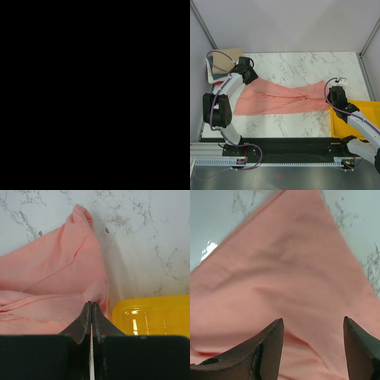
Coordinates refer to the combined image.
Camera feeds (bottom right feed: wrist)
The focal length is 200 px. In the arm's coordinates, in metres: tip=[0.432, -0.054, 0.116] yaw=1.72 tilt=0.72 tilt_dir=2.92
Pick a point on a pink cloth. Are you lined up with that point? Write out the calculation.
Pink cloth: pixel (281, 272)
Spot straight below the gripper: (288, 297)
Gap right in the image ≈ -0.008 m
Gap up in the image ≈ 0.029 m
Image right, in the arm's axes = (cos(yaw), sin(yaw)) = (cos(1.72), sin(1.72)) = (-0.149, 0.989)
Image up, in the arm's axes = (-sin(yaw), cos(yaw)) = (-0.989, -0.149)
Move = gap right × image right + gap up × image up = -0.008 × (-0.149, 0.989) + 0.029 × (-0.989, -0.149) = (-0.027, -0.012) m
New position = tip + move = (0.432, -0.054) + (-0.027, -0.012) = (0.405, -0.066) m
Distance to move = √((-0.027)² + (-0.012)²) = 0.030 m
Lined up (within 0.02 m)? 0.030 ≥ 0.02, so no
